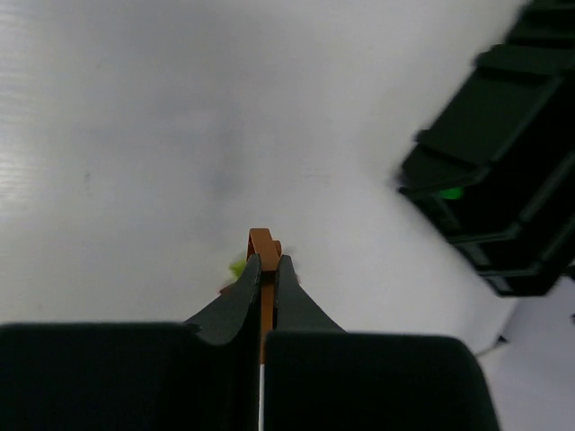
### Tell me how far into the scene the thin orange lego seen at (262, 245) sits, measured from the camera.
About 15.0 cm from the camera.

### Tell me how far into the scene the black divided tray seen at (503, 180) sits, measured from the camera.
About 37.5 cm from the camera.

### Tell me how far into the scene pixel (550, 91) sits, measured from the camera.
About 27.5 cm from the camera.

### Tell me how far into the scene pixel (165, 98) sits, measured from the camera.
About 21.5 cm from the camera.

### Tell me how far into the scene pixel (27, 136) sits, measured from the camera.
About 19.0 cm from the camera.

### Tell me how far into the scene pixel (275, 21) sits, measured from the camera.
About 22.6 cm from the camera.

